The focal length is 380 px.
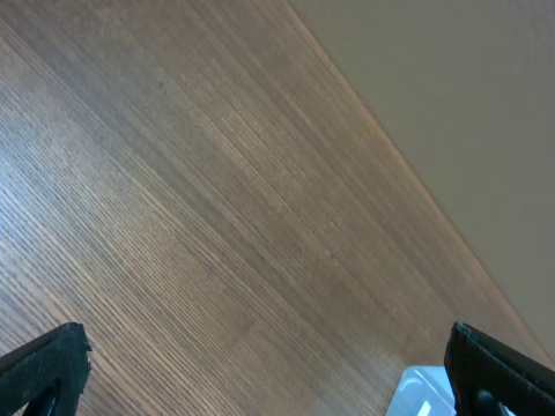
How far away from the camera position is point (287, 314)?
31.3cm

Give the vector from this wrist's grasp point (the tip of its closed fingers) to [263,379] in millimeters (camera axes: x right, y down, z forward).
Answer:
(-8, 97, 190)

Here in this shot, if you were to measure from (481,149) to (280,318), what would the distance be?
285mm

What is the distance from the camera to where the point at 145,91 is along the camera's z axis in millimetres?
302

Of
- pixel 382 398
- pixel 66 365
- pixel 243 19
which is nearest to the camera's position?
pixel 66 365

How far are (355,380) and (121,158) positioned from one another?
0.270m

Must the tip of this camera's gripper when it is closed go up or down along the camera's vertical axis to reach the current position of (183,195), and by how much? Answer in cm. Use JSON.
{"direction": "up", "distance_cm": 4.4}

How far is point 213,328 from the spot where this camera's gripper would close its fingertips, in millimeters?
194

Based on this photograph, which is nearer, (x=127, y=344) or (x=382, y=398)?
(x=127, y=344)

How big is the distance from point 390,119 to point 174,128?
0.869 ft

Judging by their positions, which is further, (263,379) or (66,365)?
(263,379)

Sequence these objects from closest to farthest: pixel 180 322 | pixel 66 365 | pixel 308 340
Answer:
pixel 66 365, pixel 180 322, pixel 308 340

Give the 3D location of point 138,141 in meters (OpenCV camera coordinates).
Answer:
(-0.107, -0.051, 0.286)

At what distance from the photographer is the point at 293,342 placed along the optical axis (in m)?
0.309

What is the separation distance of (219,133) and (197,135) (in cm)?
2.2

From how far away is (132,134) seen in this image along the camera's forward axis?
0.285 meters

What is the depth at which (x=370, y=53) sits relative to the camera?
1.371 feet

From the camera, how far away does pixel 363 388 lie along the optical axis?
0.334 metres

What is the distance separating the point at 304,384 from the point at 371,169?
0.238m

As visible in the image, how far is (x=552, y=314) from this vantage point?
0.477 m

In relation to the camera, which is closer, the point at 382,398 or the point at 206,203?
the point at 206,203

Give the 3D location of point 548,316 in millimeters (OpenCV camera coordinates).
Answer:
(346, 138, 482)

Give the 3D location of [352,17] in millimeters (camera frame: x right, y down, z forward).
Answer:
(80, -206, 407)

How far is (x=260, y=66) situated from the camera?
0.380 meters

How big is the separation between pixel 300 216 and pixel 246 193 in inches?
2.26

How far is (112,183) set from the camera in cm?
26.7

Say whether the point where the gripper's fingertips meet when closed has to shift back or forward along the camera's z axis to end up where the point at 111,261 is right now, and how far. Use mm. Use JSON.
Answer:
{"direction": "forward", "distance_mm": 156}
